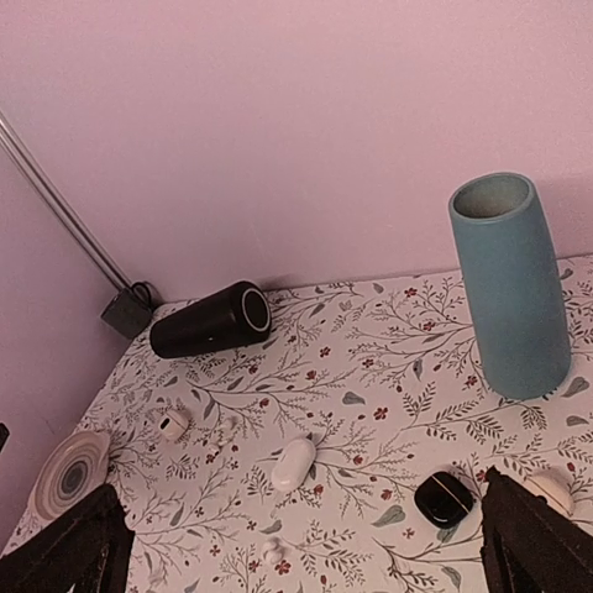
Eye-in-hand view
Straight-line range from the fingertips to the teal cup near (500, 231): 24.6 cm.
